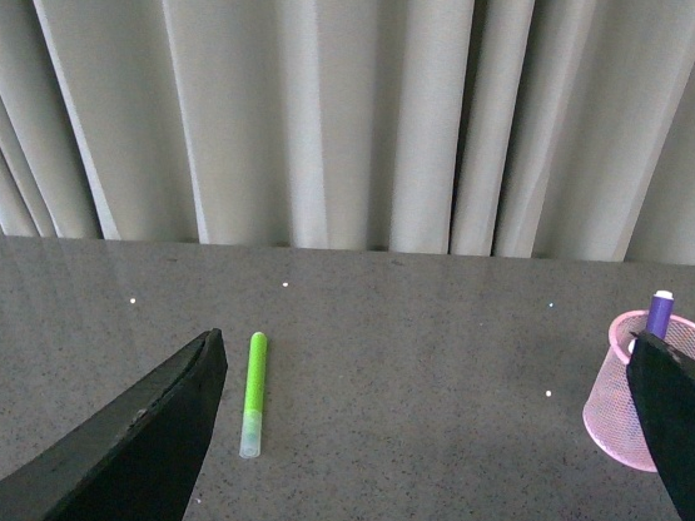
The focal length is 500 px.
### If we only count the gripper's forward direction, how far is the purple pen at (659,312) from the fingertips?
23.5 cm ahead.

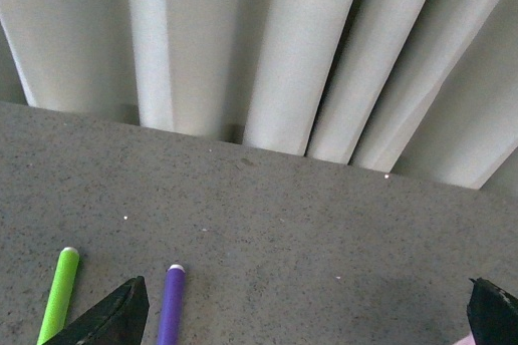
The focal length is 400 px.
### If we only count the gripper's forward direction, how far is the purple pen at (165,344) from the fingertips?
14.0 cm ahead.

